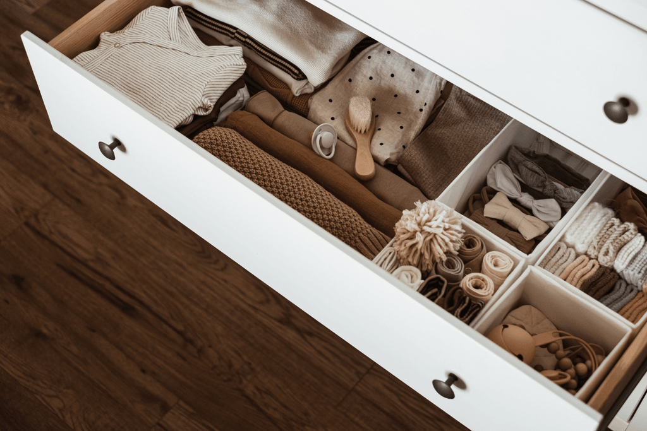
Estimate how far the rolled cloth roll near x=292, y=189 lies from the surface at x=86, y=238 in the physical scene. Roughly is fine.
about 18 in
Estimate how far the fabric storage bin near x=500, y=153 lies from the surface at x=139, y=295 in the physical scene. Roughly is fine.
about 22 in
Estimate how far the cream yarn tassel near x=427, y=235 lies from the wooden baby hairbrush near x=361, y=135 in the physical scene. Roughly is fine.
about 9 in
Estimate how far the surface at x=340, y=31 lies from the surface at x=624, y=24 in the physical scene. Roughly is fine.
about 18 in
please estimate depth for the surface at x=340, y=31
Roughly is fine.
about 46 in
